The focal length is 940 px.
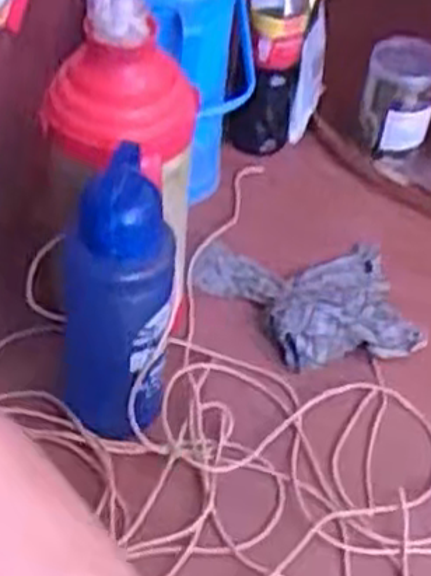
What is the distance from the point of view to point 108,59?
0.885 m

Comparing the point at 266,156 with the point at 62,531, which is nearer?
the point at 62,531

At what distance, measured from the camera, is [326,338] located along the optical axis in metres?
1.077

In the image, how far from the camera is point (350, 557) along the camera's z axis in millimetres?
921

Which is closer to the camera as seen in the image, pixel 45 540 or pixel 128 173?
pixel 45 540

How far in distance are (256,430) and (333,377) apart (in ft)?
0.347

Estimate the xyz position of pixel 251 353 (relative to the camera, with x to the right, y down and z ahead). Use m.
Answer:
(0.041, 0.078, 1.104)

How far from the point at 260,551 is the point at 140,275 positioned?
0.302 m

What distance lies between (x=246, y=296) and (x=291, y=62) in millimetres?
330

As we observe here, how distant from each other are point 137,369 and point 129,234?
15.5 cm

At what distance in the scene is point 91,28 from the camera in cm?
86.7

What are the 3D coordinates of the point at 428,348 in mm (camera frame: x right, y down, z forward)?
(264, 78, 1192)

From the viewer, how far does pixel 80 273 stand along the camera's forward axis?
88.3cm

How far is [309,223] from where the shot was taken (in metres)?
1.261

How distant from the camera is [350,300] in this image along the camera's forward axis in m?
1.134

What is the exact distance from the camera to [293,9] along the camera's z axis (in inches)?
47.37

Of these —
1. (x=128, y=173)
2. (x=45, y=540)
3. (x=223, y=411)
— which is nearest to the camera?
(x=45, y=540)

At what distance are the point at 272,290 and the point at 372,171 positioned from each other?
0.252 metres

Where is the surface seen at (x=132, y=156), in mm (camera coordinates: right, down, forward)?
(-72, -111, 821)

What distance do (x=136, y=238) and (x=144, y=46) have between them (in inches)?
7.13

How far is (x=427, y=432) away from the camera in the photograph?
3.478 feet

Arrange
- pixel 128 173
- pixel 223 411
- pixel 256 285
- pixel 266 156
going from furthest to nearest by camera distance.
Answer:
pixel 266 156
pixel 256 285
pixel 223 411
pixel 128 173

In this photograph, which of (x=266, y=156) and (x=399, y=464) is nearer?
(x=399, y=464)
